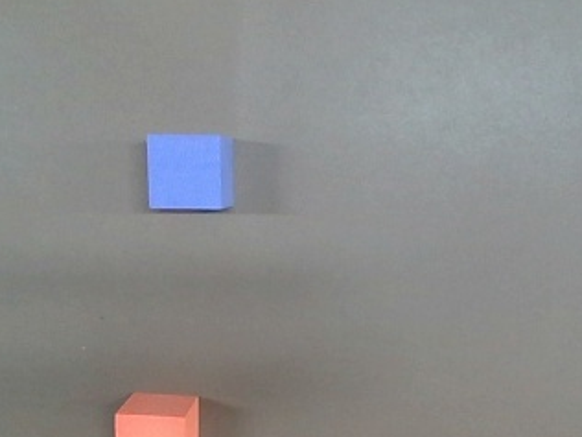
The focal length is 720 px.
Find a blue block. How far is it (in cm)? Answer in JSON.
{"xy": [192, 165], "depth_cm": 57.1}
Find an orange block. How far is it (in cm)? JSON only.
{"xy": [155, 423], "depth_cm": 62.4}
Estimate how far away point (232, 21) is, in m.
0.606
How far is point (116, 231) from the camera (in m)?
0.645
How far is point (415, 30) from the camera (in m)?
0.607
